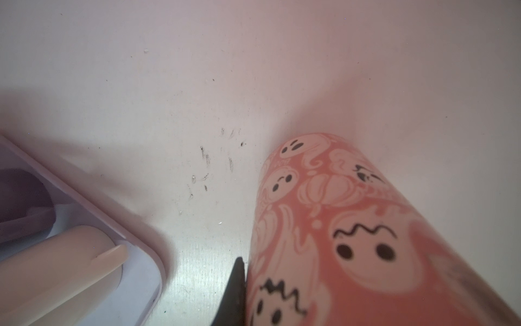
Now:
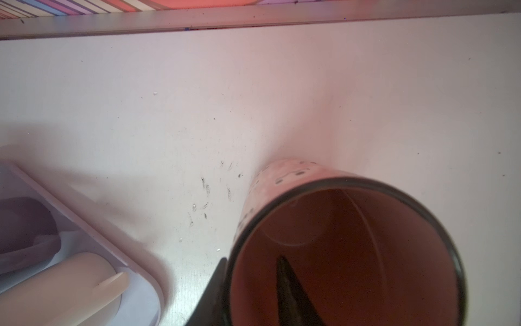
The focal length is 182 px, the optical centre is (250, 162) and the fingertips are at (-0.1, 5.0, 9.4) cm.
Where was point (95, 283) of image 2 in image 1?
[94, 255]
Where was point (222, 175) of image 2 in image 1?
[223, 144]
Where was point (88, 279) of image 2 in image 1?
[86, 251]
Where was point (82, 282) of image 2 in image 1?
[81, 254]
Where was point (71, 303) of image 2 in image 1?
[69, 274]
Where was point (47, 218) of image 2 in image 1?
[41, 191]
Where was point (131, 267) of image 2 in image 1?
[129, 240]
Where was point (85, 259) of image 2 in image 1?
[82, 231]
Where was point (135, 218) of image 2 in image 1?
[132, 190]
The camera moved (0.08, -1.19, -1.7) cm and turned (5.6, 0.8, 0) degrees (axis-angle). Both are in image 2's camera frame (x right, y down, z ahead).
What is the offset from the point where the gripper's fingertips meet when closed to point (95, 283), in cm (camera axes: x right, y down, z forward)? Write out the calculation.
Match in image 1: (94, 255)
Lens distortion: small
Corrected for the turn = (94, 255) rotated by (-5.6, -0.8, 0) degrees = (80, 280)
Shift in x = 80 - 95 = -15 px
Pixels from centre = 80 - 250 = -170 px
Depth = (focal length * move right - pixels from centre * move ahead) / shift = (182 * 0.08 - (-170) * (-1.7)) / (-15) = (14.56 - 289) / (-15) = -274.44 / (-15) = 18.3 cm
Right of the camera ≈ -15.5 cm
Down from the camera ≈ 11.4 cm
From the fingertips = (right, down, depth) - fingertips = (-15.5, 11.4, 18.3) - (-0.1, 5.0, 9.4) = (-15.4, 6.4, 8.9) cm
Would closing now pinch that exact spot? no
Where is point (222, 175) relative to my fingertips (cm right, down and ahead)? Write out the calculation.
Match in image 1: (223, 144)
Lens distortion: small, but non-square pixels can throw off triangulation
Depth ≈ 19.2 cm
Right of the camera = (x - centre x) * depth / focal length = (222 - 250) * 19.2 / 182 = -3.0 cm
Down from the camera = (y - centre y) * depth / focal length = (175 - 162) * 19.2 / 182 = 1.4 cm
From the fingertips = (right, down, depth) - fingertips = (-3.0, 1.4, 19.2) - (-0.1, 5.0, 9.4) = (-2.9, -3.6, 9.8) cm
Would closing now pinch that exact spot? no
